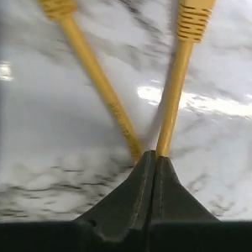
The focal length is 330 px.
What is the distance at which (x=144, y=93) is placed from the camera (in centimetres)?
15.0

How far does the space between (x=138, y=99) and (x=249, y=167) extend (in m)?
0.08

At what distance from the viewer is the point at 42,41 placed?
134mm

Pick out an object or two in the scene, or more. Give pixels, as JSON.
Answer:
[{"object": "yellow cable", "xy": [175, 85]}]

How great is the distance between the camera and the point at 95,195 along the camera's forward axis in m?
0.17

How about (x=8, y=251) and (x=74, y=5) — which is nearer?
(x=8, y=251)

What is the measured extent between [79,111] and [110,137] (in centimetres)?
2.0

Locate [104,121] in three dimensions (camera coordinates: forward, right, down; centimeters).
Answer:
(15.3, -0.9, -0.2)

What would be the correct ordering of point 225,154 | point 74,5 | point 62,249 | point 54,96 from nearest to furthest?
point 62,249
point 74,5
point 54,96
point 225,154

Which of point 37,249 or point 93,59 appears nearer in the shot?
point 37,249

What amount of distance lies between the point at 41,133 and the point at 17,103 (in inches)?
0.66

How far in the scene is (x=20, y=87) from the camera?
0.462 ft

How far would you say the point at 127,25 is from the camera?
0.14 m

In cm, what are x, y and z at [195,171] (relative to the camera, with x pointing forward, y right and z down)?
(17.5, 3.8, 2.5)

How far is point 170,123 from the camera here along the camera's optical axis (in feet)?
0.49

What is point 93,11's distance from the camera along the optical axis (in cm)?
13.1

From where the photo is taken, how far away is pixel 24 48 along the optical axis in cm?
13.4

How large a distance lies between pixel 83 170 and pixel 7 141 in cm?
3.7
